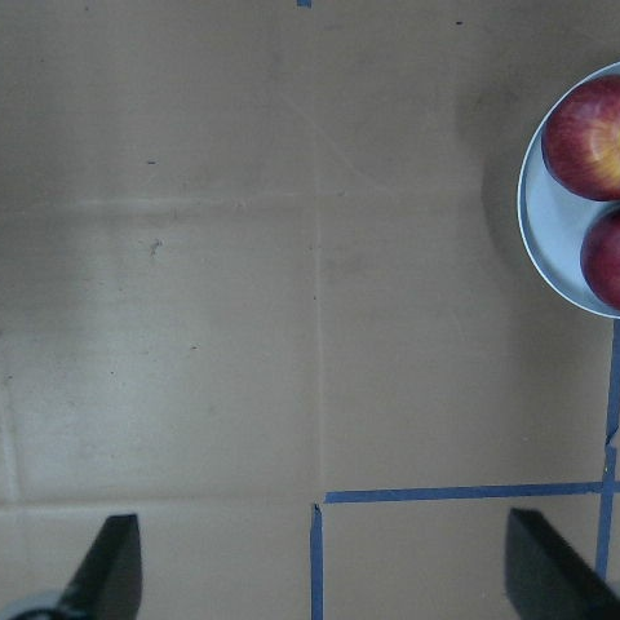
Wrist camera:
[request] To hold on to the apple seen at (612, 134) for as long as possible while panning, which way should the camera go, right or left?
[reply] Right.
[request] Would the left arm have the shorter reach to the plate seen at (554, 218), if arms stood at the photo's left and right edges?
[reply] No.
